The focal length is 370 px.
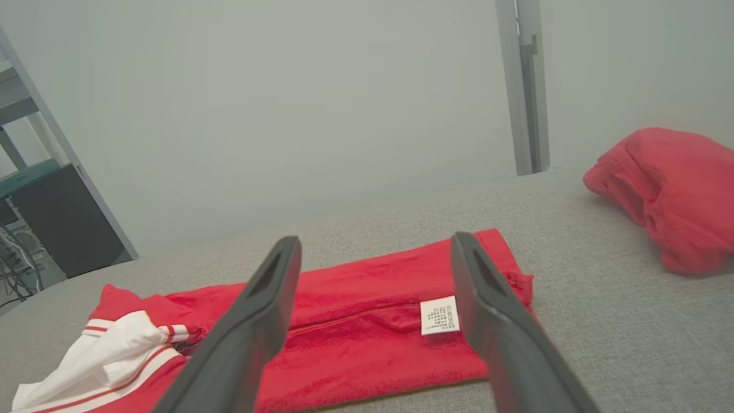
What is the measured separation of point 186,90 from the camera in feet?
2.503

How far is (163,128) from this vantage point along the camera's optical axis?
806mm

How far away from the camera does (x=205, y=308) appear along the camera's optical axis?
1.143 ft

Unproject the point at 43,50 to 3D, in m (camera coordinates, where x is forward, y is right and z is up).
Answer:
(0.755, -0.666, 0.322)

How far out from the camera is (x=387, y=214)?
47.1 cm

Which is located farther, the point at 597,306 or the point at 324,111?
the point at 324,111

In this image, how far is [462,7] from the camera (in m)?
0.653

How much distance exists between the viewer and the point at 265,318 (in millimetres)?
81

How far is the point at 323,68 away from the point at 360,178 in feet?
0.770

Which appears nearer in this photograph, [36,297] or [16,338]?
[16,338]

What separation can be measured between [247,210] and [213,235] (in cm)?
11.9

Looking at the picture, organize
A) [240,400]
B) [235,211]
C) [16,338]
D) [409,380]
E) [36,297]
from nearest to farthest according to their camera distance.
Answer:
1. [240,400]
2. [409,380]
3. [16,338]
4. [36,297]
5. [235,211]

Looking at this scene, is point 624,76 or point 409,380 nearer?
point 409,380

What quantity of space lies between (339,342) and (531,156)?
0.637 m

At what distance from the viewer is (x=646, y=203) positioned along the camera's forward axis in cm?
29.1

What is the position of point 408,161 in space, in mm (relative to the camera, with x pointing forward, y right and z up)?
(783, 87, 94)

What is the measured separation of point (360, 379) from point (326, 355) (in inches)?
1.50

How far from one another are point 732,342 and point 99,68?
1010 millimetres

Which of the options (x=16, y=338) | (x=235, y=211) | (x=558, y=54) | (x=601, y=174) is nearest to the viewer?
(x=601, y=174)

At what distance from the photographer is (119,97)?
78.4cm

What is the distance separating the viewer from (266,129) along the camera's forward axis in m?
0.783

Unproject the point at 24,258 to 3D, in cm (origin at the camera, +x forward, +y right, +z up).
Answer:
(139.7, -131.2, -20.0)

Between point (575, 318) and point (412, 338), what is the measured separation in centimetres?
11.0
